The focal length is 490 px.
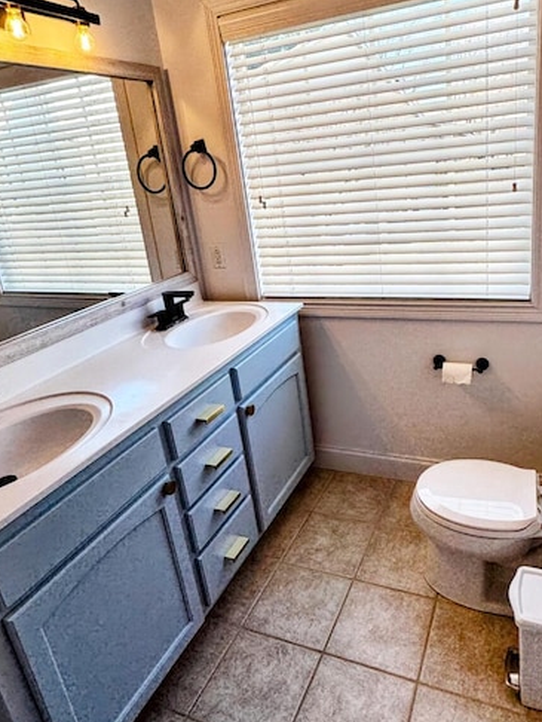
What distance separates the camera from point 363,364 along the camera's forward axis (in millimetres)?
2197

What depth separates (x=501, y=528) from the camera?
4.82 ft

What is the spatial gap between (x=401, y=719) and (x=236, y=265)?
1.76 m

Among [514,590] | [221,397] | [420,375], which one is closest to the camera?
[514,590]

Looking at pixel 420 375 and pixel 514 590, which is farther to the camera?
pixel 420 375

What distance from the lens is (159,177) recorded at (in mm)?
2103

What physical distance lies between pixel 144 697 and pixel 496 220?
1879 millimetres

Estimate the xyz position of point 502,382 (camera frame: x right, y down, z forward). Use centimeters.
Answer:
(96, 8, 193)

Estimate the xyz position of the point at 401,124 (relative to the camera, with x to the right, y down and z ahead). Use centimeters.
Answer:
(50, -90, 174)

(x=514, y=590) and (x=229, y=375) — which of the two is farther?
(x=229, y=375)

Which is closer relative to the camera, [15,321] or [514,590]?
[514,590]

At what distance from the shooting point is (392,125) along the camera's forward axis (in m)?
1.76

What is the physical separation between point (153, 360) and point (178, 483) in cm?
46

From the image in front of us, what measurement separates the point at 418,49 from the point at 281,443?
1.60 meters

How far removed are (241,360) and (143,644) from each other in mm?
861

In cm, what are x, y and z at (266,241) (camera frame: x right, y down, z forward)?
(-1, -56, 220)

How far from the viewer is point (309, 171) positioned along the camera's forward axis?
198cm

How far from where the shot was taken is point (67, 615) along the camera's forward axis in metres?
1.22

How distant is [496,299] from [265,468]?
1123 millimetres

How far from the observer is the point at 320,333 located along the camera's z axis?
2.24 metres

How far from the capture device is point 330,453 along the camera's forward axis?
2468 millimetres

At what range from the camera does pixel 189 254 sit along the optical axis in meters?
2.30

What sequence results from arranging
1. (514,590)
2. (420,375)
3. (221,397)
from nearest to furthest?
(514,590) → (221,397) → (420,375)
